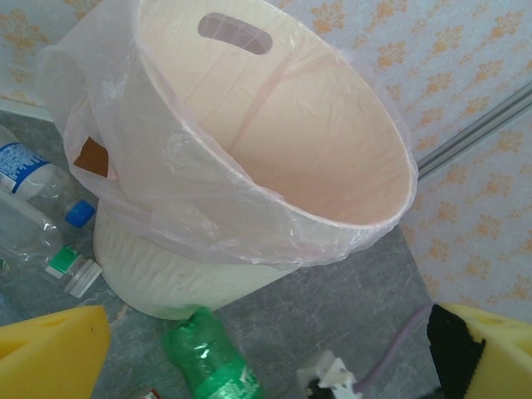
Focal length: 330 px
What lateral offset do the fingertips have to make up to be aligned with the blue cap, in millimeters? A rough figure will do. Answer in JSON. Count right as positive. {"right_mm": -219}
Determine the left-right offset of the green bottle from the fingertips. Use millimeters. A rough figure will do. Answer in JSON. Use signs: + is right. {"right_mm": -68}
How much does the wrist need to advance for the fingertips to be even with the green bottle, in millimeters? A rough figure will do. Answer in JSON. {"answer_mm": 159}
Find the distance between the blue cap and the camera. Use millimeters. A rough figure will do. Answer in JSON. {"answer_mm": 385}
